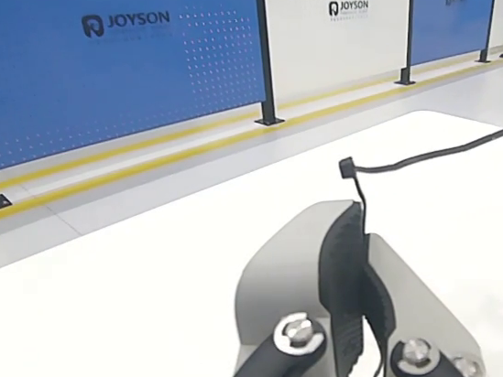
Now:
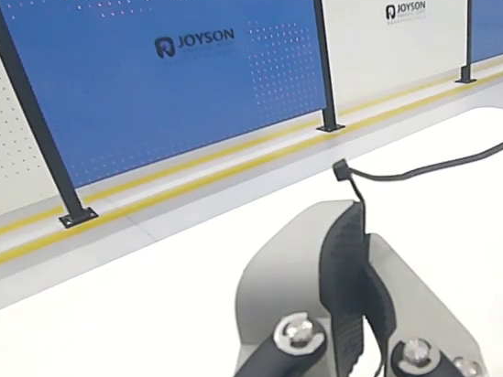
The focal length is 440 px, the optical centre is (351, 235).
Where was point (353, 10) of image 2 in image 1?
[295, 3]
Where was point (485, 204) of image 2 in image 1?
[424, 204]
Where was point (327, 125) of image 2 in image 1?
[266, 119]
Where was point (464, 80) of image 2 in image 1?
[404, 81]
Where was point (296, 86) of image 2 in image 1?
[234, 76]
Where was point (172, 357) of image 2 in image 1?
[108, 355]
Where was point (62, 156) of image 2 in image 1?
out of view
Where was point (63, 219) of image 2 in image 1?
out of view
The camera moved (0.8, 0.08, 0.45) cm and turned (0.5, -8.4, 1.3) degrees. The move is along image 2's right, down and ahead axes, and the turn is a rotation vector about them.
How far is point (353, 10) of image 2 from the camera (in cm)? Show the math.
Same point in image 1: (295, 3)
Lens distortion: small
With the camera's turn undone = (295, 3) rotated by (-0.5, 8.4, -1.3) degrees = (355, 10)
Disparity in x = 355 - 353 = 2 px, too small to triangulate
Depth ≈ 249.7 cm
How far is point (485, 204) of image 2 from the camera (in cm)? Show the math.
Same point in image 1: (424, 204)
Lens distortion: small
With the camera's turn undone = (424, 204) rotated by (-0.5, 8.4, -1.3) degrees = (492, 204)
Disparity in x = 492 - 485 = 7 px, too small to triangulate
Depth ≈ 46.1 cm
